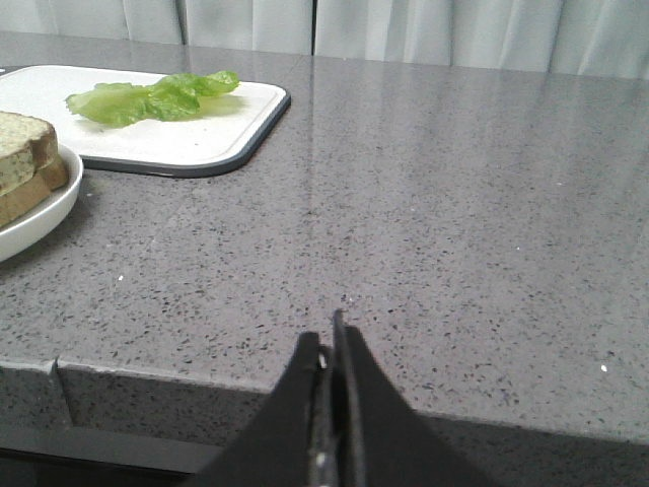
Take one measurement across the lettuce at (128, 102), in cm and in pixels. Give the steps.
True size ≈ 13.9 cm
Opposite edges: (70, 110), (233, 90)
Size in pixels = √((233 − 70)² + (110 − 90)²) = 164 px
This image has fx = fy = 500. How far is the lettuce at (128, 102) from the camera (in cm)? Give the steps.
Distance from the camera = focal length × true size / size in pixels = 500 × 13.9 / 164 = 42.4 cm
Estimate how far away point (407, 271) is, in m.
0.27
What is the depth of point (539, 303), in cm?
24.9
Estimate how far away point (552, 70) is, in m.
0.71
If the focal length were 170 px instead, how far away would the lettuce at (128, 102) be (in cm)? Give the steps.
Distance from the camera = focal length × true size / size in pixels = 170 × 13.9 / 164 = 14.4 cm
